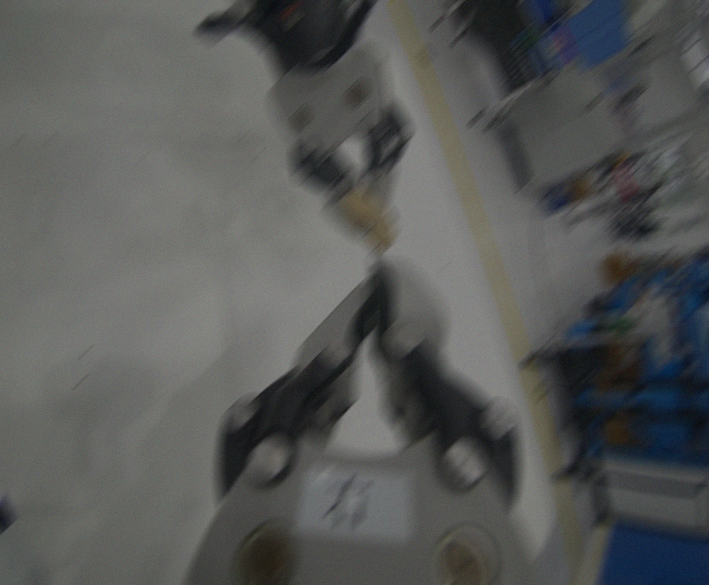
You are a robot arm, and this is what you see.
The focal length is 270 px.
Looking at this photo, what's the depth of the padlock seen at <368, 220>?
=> ~18 centimeters.
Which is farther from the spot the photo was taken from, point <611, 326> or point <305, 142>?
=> Point <611, 326>.
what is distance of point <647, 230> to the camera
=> ~426 centimeters.
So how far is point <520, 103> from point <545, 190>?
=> ~96 centimeters.
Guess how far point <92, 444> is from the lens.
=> ~16 centimeters.
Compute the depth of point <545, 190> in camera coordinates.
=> ~285 centimeters.
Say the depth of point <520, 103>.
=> ~245 centimeters.
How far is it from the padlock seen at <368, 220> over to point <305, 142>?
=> ~7 centimeters.
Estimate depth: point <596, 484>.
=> ~202 centimeters.
